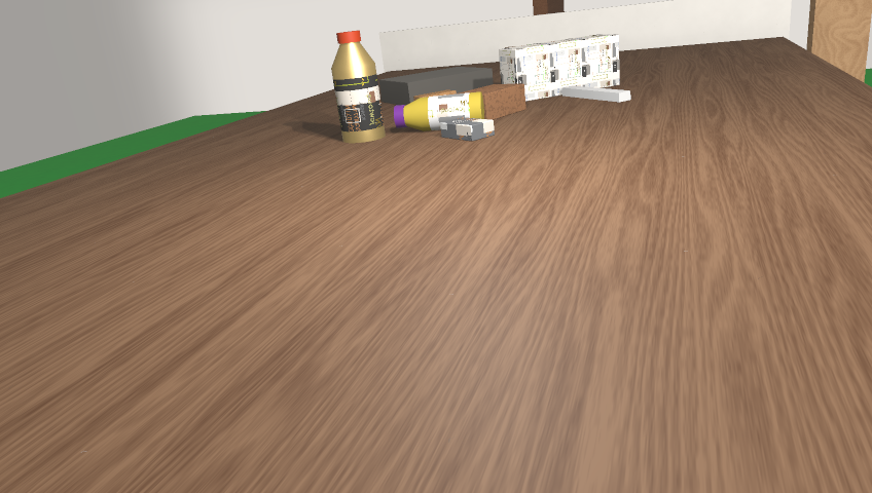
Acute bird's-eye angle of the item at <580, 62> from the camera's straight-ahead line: 72 degrees
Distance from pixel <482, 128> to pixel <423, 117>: 4.0 in
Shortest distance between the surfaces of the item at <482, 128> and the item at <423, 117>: 0.3 in
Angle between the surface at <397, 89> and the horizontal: 90 degrees
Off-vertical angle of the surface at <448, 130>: 0 degrees
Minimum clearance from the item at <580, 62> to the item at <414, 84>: 3.9 in
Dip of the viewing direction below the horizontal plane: 20 degrees
